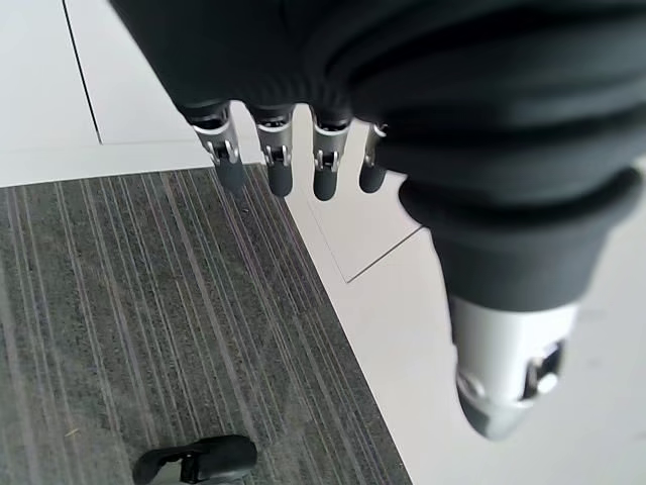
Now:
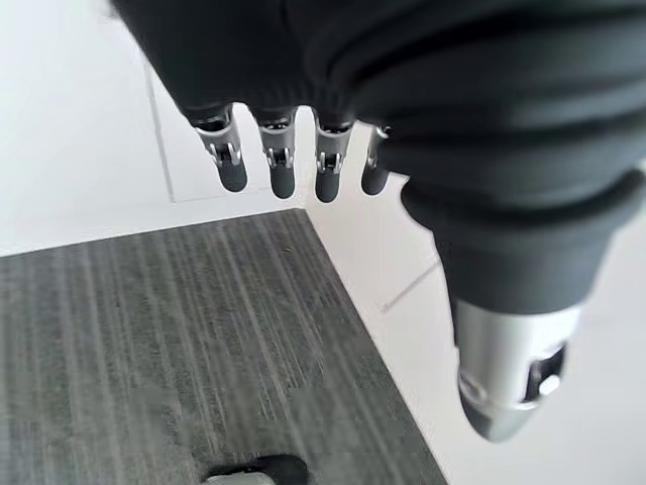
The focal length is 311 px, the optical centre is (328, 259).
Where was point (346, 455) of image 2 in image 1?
[300, 433]
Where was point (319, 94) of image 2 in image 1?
on the gripper
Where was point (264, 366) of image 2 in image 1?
[213, 340]
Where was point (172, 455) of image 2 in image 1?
[99, 440]
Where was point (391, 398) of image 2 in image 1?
[351, 373]
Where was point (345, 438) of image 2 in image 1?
[300, 415]
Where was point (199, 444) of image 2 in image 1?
[132, 427]
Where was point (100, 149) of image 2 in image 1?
out of view
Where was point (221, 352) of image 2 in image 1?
[161, 324]
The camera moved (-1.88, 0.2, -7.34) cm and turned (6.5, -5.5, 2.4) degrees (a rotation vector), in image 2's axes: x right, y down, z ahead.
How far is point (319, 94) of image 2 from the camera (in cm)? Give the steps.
Match in image 1: it moves with the camera, so can't triangulate
Depth by eye ≈ 7.2 cm
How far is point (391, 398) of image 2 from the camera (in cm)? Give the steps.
Match in image 1: (351, 373)
Lens distortion: small
Without the rotation = (351, 373) rotated by (-6.5, 5.5, -2.4) degrees = (389, 415)
Parallax in y = 415 − 398 = 17 px
Pixels from centre = 415 − 259 = 156 px
Depth = (focal length × move down − pixels from centre × move ahead) ÷ parallax = (311 × 0.2 − 156 × (-7.34)) ÷ 17 = (62.2 − (-1145.04)) ÷ 17 = 1207.24 ÷ 17 = 71.0 cm
